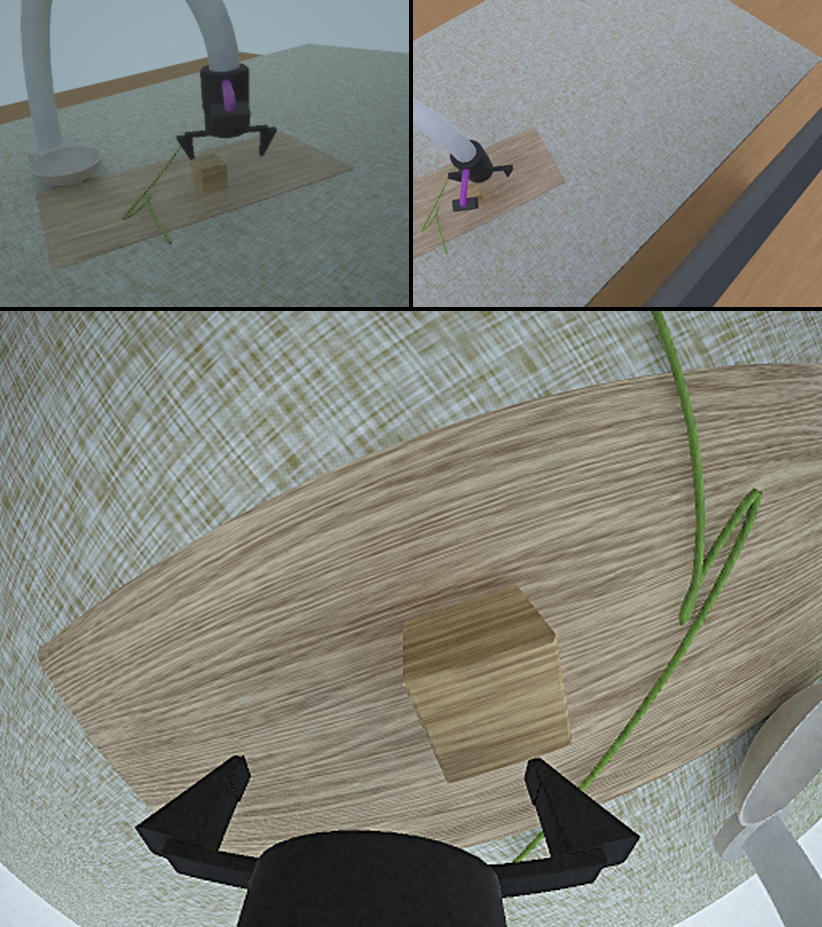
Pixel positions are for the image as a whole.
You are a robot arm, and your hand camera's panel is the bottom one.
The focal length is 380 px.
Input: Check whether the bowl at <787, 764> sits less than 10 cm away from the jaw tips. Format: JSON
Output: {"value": false}
